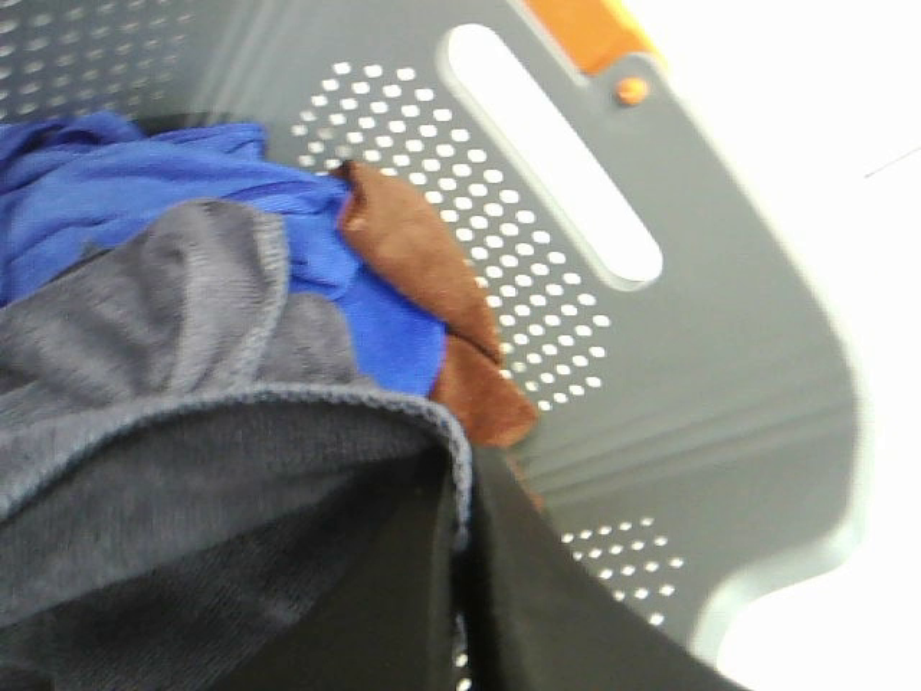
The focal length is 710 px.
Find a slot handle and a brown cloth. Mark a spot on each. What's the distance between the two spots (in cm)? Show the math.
Slot handle: pixel (554, 153), depth ≈ 26.0 cm
Brown cloth: pixel (433, 274), depth ≈ 28.5 cm
Offset across the image ≈ 6.2 cm
Depth offset = 28.5 − 26.0 = 2.5 cm
Total distance = √(offset across the image² + depth offset²) = √(6.2² + 2.5²) = 6.7 cm
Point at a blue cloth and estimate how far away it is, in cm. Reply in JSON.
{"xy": [128, 187], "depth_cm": 25.3}
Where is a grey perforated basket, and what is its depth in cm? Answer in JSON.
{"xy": [691, 375], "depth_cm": 26.3}
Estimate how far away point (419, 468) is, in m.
0.108
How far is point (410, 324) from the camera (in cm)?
28.8
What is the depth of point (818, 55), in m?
0.784
